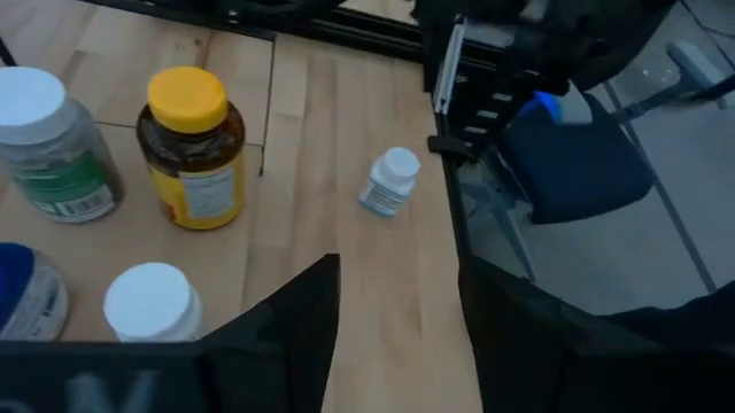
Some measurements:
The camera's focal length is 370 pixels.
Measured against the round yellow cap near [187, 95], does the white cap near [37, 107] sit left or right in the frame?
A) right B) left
B
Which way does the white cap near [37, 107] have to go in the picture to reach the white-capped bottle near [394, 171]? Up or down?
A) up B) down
B
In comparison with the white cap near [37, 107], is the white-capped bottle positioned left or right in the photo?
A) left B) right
B
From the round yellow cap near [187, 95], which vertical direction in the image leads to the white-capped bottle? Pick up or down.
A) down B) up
A
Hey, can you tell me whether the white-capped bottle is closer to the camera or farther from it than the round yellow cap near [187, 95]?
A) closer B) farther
B
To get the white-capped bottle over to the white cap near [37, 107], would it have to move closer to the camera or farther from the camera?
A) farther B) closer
B
